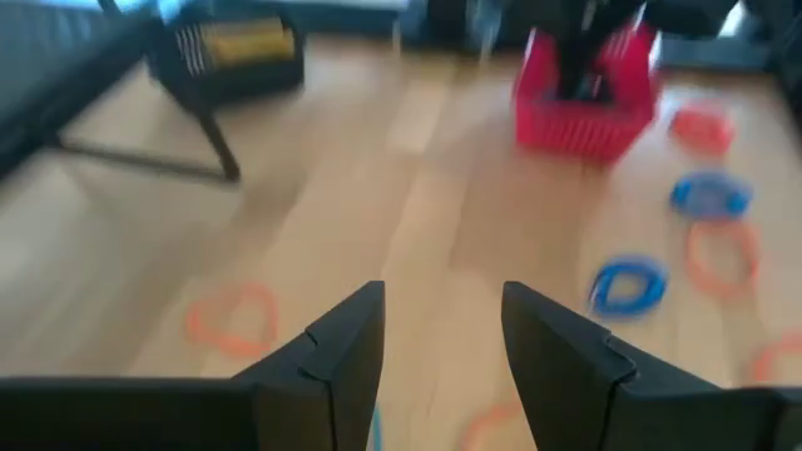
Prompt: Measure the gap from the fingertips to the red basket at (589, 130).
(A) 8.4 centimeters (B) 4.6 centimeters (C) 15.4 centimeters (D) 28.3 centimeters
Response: D

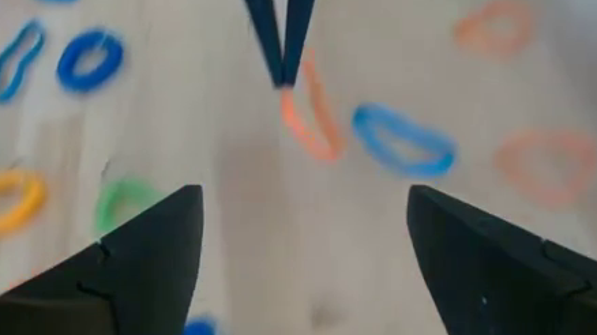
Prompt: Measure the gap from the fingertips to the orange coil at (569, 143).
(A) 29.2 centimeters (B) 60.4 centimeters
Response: A

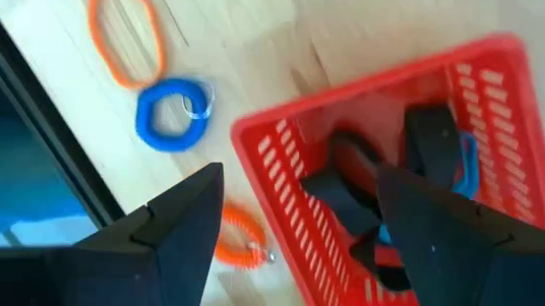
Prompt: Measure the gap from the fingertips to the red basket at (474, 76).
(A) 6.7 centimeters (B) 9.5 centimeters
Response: B

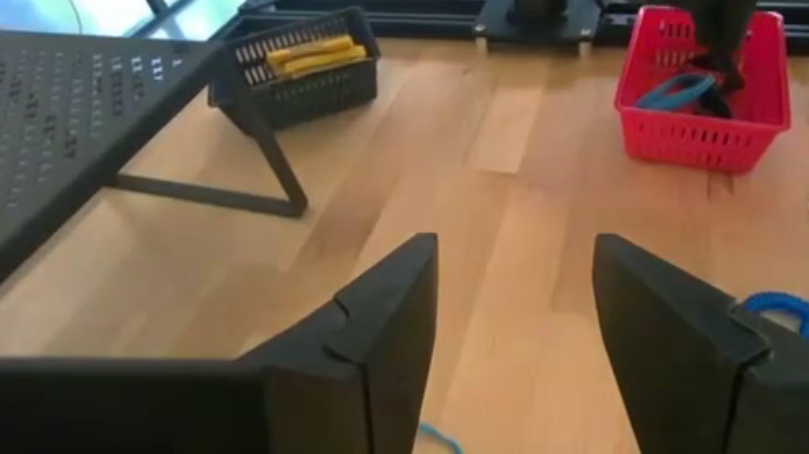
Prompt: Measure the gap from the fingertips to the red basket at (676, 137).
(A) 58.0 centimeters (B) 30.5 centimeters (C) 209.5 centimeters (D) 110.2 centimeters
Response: B

